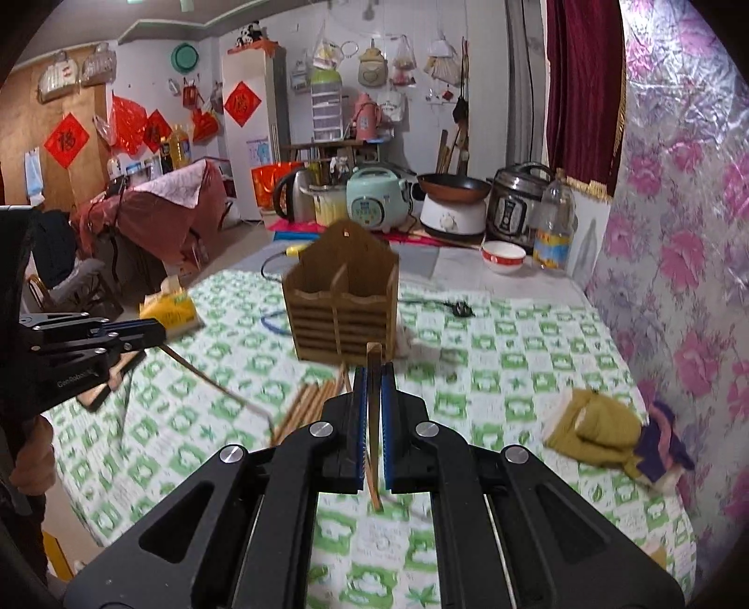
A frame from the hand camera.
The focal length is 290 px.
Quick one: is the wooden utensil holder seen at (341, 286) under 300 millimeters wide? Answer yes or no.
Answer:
Yes
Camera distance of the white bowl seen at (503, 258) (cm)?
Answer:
About 66.2 centimeters.
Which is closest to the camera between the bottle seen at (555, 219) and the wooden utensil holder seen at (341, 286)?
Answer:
Looks like the wooden utensil holder.
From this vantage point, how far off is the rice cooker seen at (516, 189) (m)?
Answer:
0.772 meters or so.
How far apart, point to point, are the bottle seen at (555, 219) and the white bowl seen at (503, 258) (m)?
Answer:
Just about 0.207 meters.
